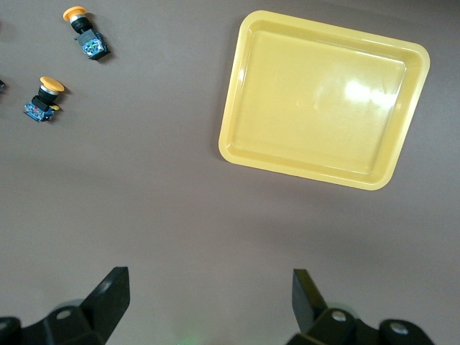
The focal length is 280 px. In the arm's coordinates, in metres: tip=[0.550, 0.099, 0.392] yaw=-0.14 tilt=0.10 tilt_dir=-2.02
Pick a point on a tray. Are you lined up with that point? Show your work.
Tray: pixel (323, 96)
Spot straight below the gripper: (230, 163)
Gap right in the picture ≈ 0.176 m
Gap up in the picture ≈ 0.122 m
Picture right, in the arm's axes = (cos(yaw), sin(yaw)) = (cos(-0.14), sin(-0.14)) = (0.990, -0.140)
Picture up, in the arm's axes = (-sin(yaw), cos(yaw)) = (0.140, 0.990)
Move = gap right · picture right + gap up · picture up = 0.176 · (0.990, -0.140) + 0.122 · (0.140, 0.990) = (0.191, 0.096) m
Goal = tip + move = (0.550, 0.099) + (0.191, 0.096) = (0.741, 0.195) m
Length of the move = √(0.191² + 0.096²) = 0.214 m
Lined up (within 0.02 m)? 0.214 ≥ 0.02, so no
